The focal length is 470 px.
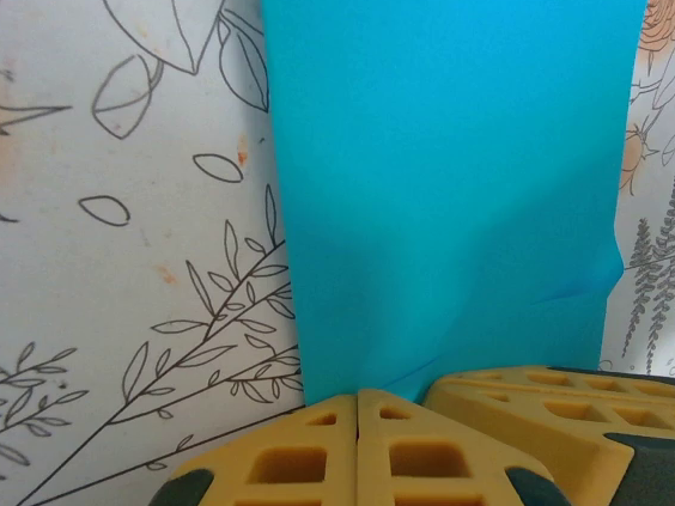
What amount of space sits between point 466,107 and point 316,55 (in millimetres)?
33

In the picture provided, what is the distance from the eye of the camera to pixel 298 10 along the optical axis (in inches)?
2.54

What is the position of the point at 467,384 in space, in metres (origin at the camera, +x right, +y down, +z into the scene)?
(0.028, 0.029, 0.103)

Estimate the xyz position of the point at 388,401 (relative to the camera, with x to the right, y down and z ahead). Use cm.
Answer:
(0.9, 2.7, 8.5)

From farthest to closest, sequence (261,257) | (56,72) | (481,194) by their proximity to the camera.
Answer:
(481,194), (261,257), (56,72)

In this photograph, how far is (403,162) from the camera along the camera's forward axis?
82 mm

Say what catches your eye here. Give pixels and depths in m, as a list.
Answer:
- leaf-and-flower printed tablecloth (113, 251): 0.063 m

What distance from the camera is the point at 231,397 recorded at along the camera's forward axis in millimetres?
79

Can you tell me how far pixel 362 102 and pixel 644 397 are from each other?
0.085 m

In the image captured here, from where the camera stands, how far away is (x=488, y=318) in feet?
0.357

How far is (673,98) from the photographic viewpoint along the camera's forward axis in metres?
0.124

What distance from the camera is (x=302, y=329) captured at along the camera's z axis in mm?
81

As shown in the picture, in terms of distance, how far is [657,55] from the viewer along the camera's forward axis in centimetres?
11.4

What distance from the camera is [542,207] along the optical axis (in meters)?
0.107

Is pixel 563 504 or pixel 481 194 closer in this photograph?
pixel 563 504

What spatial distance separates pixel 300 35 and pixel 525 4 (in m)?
0.048

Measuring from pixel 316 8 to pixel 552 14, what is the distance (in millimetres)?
53
